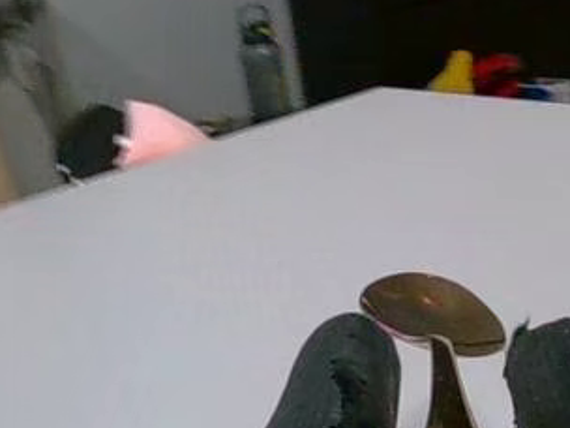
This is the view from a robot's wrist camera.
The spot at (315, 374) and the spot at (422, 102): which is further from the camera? the spot at (422, 102)
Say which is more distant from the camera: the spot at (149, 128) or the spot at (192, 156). the spot at (149, 128)
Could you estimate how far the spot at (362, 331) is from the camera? approximately 0.092 m
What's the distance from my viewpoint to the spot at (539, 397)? approximately 0.078 m
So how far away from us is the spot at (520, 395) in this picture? approximately 0.083 m
